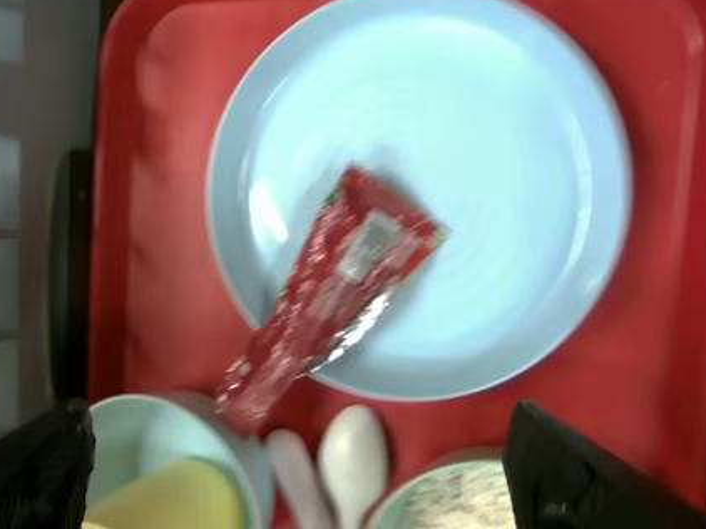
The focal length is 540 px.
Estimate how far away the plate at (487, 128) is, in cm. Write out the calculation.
Real size: about 18.4 cm
Edge pixels: (261, 56), (579, 320)
Apparent size = sqrt((579 - 261)^2 + (320 - 56)^2) = 413 px
Depth = focal length * real size / apparent size = 540 * 18.4 / 413 = 24.1 cm
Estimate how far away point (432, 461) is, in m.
0.260
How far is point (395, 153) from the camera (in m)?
0.259
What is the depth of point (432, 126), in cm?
25.2
